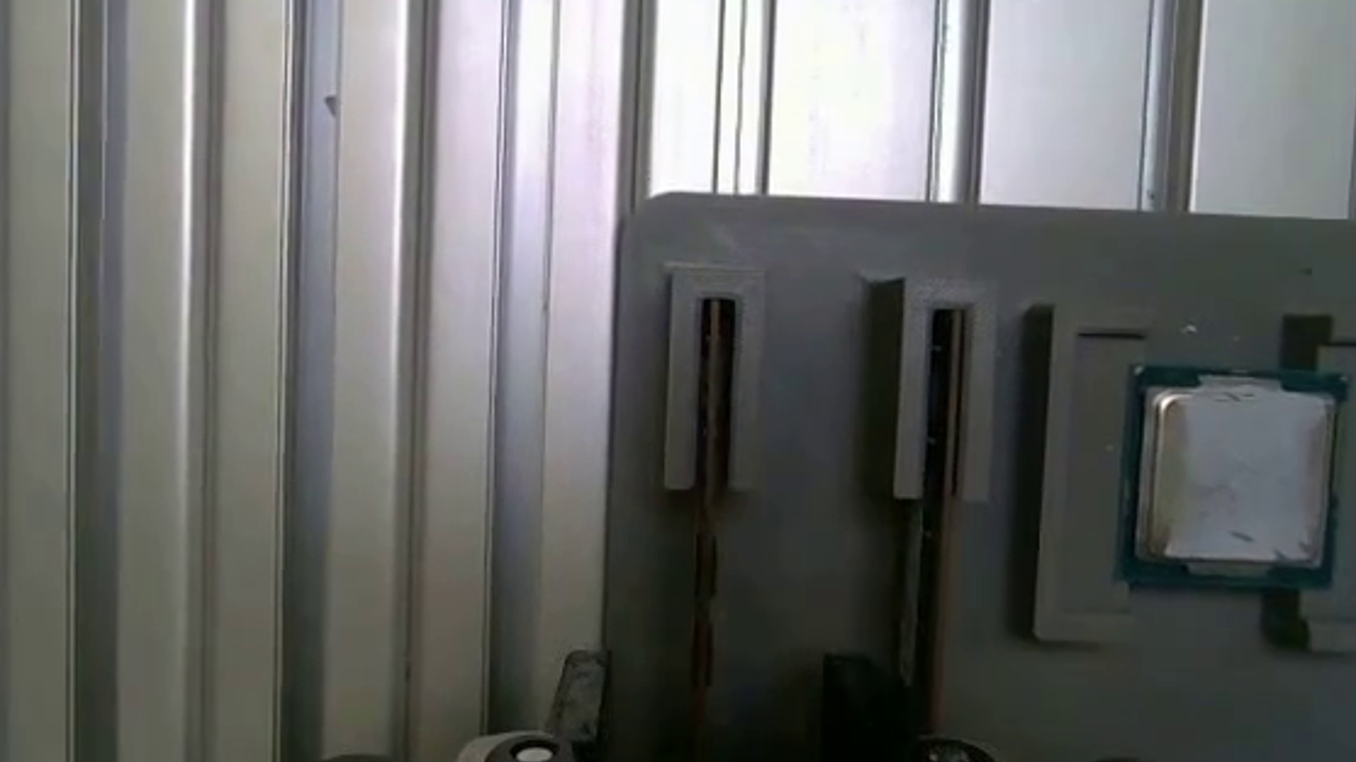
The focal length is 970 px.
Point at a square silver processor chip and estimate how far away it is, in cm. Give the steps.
Pixel: (1237, 449)
Opposite edges: (1143, 465), (1330, 478)
Size in the image = √((1330 - 1143)² + (478 - 465)²) = 187 px
Actual size ≈ 3.2 cm
Distance from the camera = focal length × actual size / size in the image = 970 × 3.2 / 187 = 16.6 cm
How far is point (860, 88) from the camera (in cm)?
17.5
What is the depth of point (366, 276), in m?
0.178
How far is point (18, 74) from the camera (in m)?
0.177
